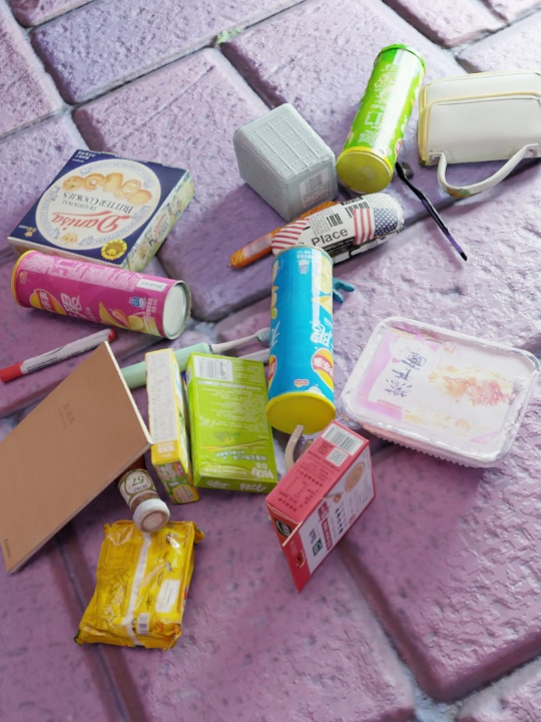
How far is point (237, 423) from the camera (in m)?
0.947
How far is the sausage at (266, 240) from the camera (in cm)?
112.9
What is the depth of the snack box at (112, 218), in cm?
119.8
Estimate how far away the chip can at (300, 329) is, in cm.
98.5
